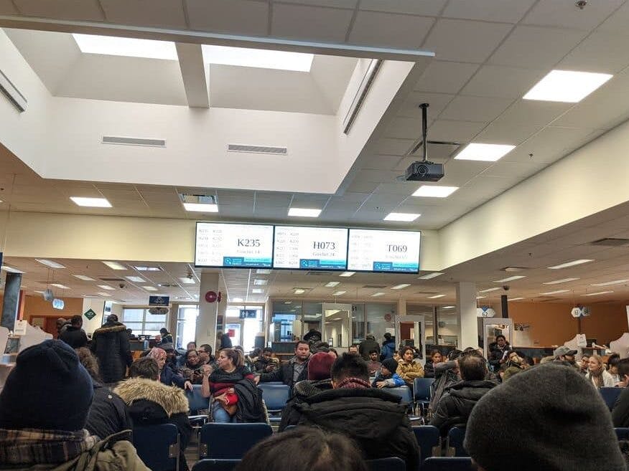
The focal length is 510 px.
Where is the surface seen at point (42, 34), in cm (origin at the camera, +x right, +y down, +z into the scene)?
(-368, -273, 697)

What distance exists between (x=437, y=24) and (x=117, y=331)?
19.0 feet

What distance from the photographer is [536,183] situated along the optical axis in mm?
7274

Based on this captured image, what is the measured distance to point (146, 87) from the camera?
798 centimetres

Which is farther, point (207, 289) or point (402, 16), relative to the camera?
point (207, 289)

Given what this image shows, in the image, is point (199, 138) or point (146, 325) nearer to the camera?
point (199, 138)

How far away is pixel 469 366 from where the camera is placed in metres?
3.85

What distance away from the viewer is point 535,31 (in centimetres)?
393

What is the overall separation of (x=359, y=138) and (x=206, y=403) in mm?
3671

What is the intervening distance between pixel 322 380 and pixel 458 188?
5166 mm

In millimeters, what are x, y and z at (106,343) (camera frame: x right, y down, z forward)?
(-2886, 1507, 7145)

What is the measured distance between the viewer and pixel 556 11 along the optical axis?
145 inches

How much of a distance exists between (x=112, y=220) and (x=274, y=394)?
5688 millimetres

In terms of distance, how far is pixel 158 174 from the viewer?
25.8 feet

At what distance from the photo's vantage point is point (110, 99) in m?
7.96

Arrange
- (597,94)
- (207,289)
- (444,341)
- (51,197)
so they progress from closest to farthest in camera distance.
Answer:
(597,94) < (51,197) < (207,289) < (444,341)

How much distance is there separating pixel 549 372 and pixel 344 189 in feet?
22.9

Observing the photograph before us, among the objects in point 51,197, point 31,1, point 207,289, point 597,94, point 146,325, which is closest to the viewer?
point 31,1

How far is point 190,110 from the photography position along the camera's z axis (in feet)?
26.5

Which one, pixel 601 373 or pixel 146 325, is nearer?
pixel 601 373

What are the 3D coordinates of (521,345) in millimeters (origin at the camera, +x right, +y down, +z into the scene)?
(9145, 4879, 22322)

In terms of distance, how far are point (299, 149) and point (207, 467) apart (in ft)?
21.3

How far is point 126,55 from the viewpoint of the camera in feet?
26.2
